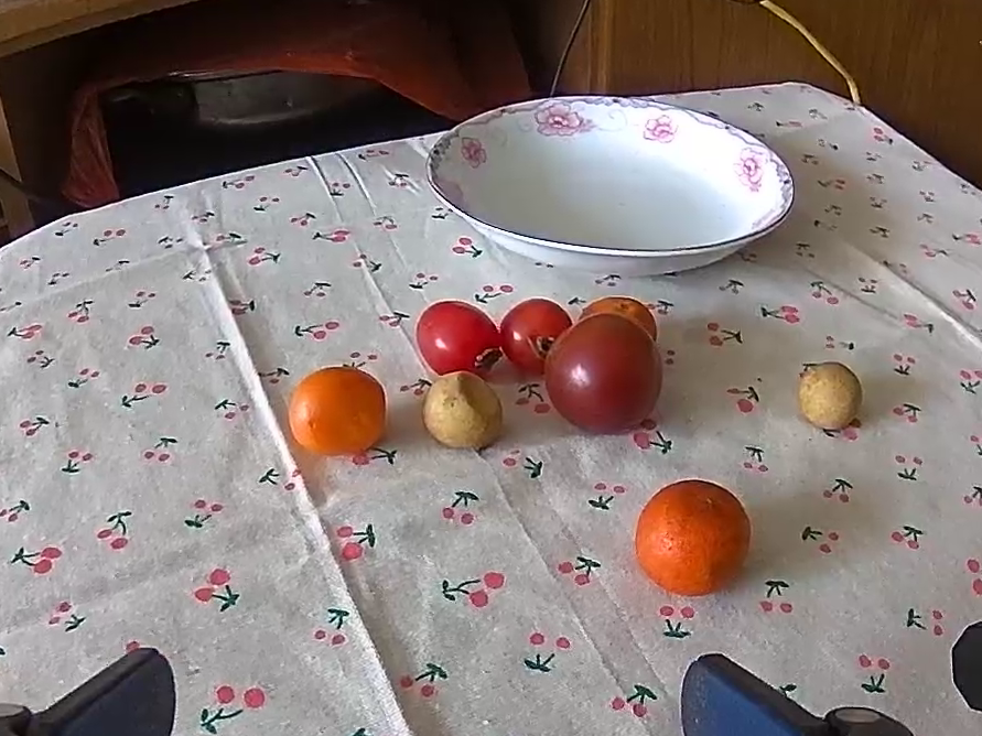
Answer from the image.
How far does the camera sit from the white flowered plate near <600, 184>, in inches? around 16.4 in
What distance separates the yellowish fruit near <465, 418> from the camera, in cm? around 27.3 cm
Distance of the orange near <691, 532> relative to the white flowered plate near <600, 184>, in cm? around 25.9 cm
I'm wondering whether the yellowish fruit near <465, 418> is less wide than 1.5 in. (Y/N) Y
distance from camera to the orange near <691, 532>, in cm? around 22.2 cm
